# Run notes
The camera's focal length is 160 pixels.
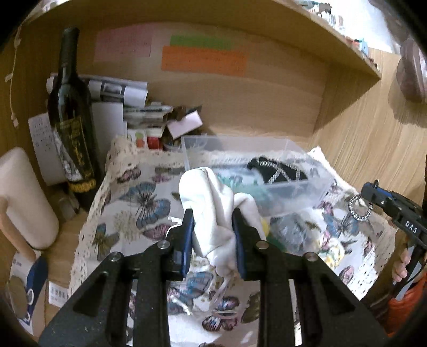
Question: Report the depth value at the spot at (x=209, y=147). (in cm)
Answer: 34.7 cm, roughly.

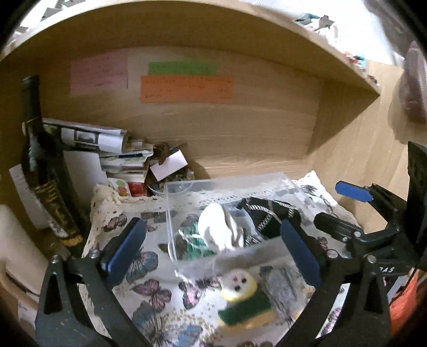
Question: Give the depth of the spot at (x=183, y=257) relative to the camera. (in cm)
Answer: I'd say 22.8 cm.

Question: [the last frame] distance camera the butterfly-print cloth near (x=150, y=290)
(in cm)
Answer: 17.3 cm, roughly.

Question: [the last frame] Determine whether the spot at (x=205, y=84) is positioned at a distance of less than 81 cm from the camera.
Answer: Yes

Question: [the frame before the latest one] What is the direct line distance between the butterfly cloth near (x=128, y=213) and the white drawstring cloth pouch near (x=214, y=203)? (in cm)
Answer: approx 18.3 cm

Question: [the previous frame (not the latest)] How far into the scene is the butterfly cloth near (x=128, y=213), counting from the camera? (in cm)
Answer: I'd estimate 22.6 cm.

